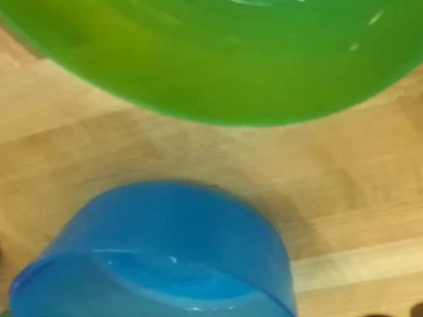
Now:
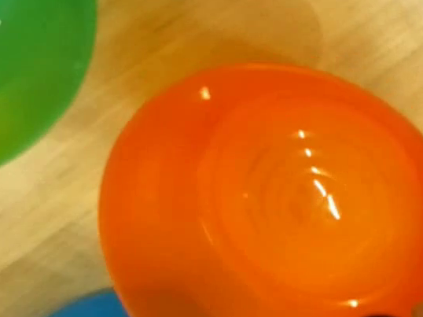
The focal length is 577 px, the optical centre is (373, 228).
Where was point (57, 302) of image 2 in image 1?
[138, 175]
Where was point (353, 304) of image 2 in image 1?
out of view
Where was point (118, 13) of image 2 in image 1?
out of view
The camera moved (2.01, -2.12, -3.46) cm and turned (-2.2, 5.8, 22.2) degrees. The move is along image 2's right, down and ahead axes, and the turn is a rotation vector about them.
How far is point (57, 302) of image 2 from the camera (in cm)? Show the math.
Same point in image 1: (138, 175)
Lens distortion: small
With the camera's turn undone = (138, 175) rotated by (2.2, -5.8, -22.2) degrees = (61, 259)
Disparity in y = 259 − 302 = -43 px
Pixels from centre = 259 − 228 = 31 px
Depth = (focal length × move down − pixels from centre × move ahead) ÷ disparity = (577 × (-2.12) − 31 × (-3.46)) ÷ (-43) = (-1223.24 − (-107.26)) ÷ (-43) = -1115.98 ÷ (-43) = 26.0 cm
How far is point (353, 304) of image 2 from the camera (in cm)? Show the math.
Same point in image 1: out of view, so can't triangulate
Depth ≈ 21.4 cm
